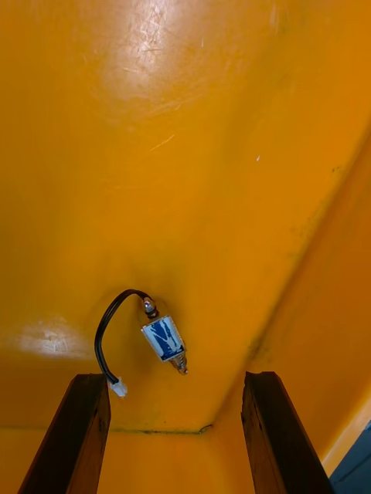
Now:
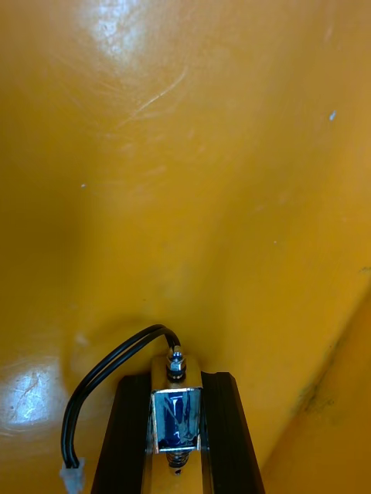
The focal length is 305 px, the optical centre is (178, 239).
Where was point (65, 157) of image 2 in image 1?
[112, 170]
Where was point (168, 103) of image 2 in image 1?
[165, 147]
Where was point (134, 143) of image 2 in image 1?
[146, 166]
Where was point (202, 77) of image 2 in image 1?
[183, 136]
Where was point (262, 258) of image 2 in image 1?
[217, 237]
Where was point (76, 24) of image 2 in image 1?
[125, 111]
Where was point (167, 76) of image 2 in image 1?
[165, 134]
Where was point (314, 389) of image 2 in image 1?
[259, 342]
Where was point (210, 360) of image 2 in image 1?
[184, 302]
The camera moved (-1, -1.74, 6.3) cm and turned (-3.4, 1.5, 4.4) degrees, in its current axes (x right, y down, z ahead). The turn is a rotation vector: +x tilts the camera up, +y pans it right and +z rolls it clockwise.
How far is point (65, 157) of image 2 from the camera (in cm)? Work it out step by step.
Same point in image 1: (112, 170)
Lens distortion: small
Without the rotation = (112, 170) rotated by (3.4, -1.5, -4.4) degrees = (97, 156)
Parallax in x = 97 - 65 = 32 px
Pixels from centre = 97 - 178 = -81 px
Depth = (focal length * move right - pixels from centre * move ahead) / parallax = (305 * (-1) - (-81) * 6.3) / 32 = (-305 - (-510.3)) / 32 = 205.3 / 32 = 6.4 cm
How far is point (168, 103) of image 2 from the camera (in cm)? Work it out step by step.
Same point in image 1: (165, 147)
Lens distortion: small
Without the rotation = (165, 147) rotated by (3.4, -1.5, -4.4) degrees = (149, 128)
Parallax in y = 128 - 103 = 25 px
Pixels from centre = 128 - 239 = -111 px
Depth = (focal length * move down - pixels from centre * move ahead) / parallax = (305 * (-1.74) - (-111) * 6.3) / 25 = (-530.7 - (-699.3)) / 25 = 168.6 / 25 = 6.7 cm
